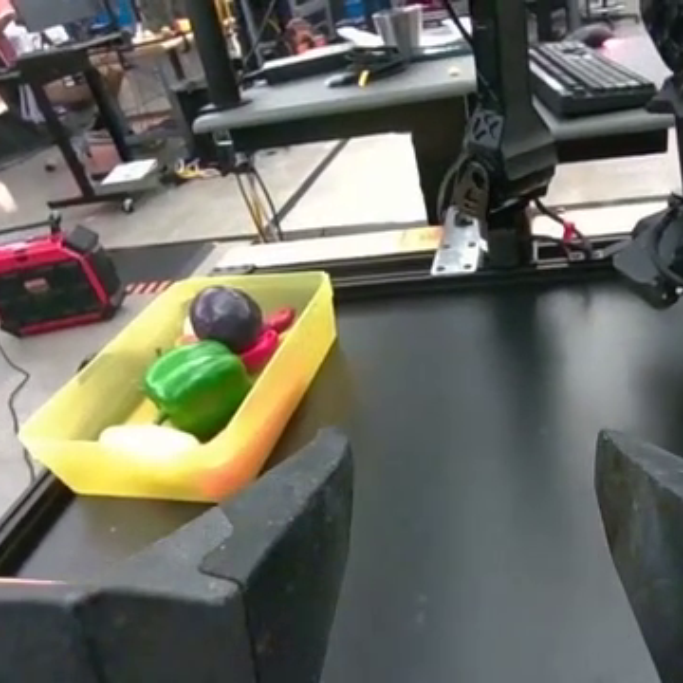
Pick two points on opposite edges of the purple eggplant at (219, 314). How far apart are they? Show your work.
Real size ~ 6.9 cm
Endpoints: (191, 303), (262, 331)
Size in pixels = sqrt((262 - 191)**2 + (331 - 303)**2) = 76 px
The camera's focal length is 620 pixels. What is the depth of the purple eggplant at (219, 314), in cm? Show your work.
Distance = focal length * real size / size in pixels = 620 * 6.9 / 76 = 56.3 cm
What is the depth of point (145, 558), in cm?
6.2
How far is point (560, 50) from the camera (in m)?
1.16
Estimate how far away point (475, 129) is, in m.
0.59
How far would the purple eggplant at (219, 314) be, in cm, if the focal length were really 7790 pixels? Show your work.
Distance = focal length * real size / size in pixels = 7790 * 6.9 / 76 = 707.2 cm
